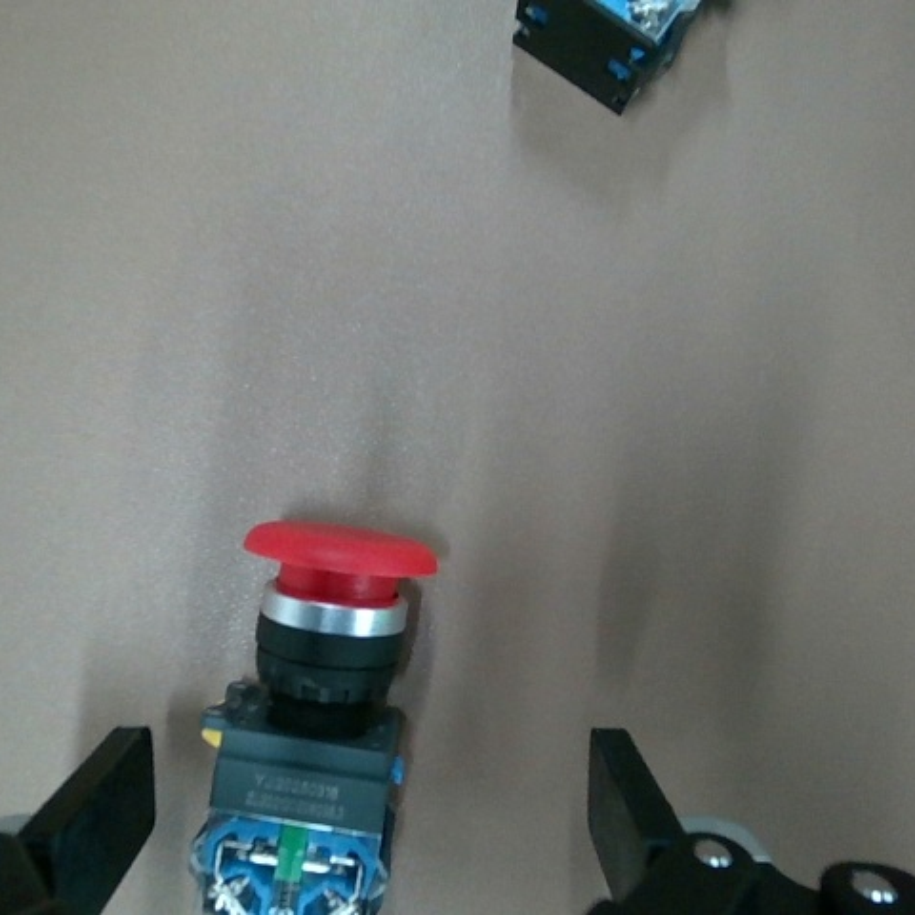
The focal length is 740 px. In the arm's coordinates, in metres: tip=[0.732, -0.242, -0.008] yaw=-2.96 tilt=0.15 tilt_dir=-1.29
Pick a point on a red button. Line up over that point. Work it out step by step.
Red button: pixel (328, 668)
Going straight down, the gripper lands at: (373, 745)
Gap right in the picture ≈ -0.006 m
Gap up in the picture ≈ 0.021 m
Picture right, in the arm's axes = (cos(yaw), sin(yaw)) = (cos(-2.96), sin(-2.96)) = (-0.984, -0.181)
Picture up, in the arm's axes = (-sin(yaw), cos(yaw)) = (0.181, -0.984)
Move = gap right × picture right + gap up × picture up = -0.006 × (-0.984, -0.181) + 0.021 × (0.181, -0.984) = (0.010, -0.020) m
Target = tip + move = (0.732, -0.242) + (0.010, -0.020) = (0.742, -0.262) m
Distance to move = √(0.010² + (-0.020)²) = 0.022 m
Lined up already (within 0.02 m)? 0.022 ≥ 0.02, so no
